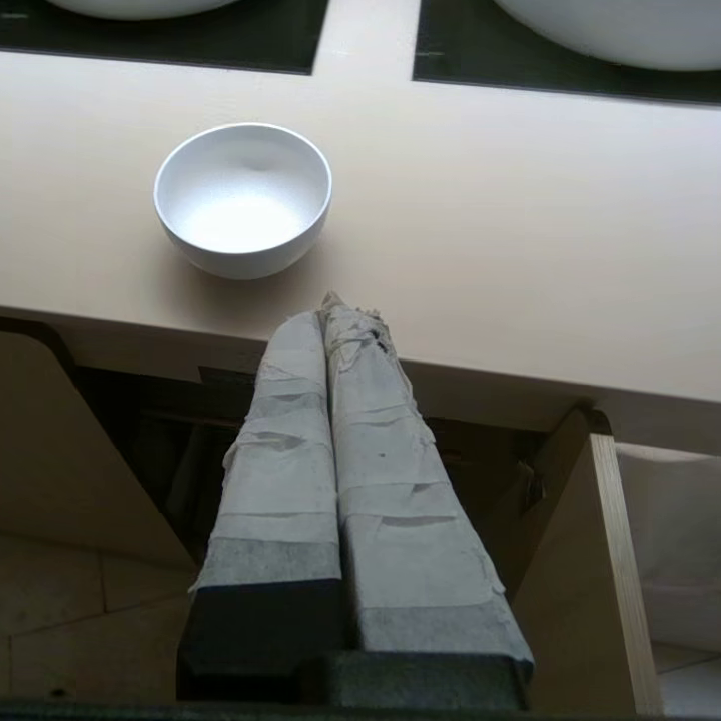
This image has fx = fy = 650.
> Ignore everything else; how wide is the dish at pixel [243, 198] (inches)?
Probably around 4.5 in.
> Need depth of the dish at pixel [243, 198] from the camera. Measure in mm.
The dish at pixel [243, 198] sits about 459 mm away.
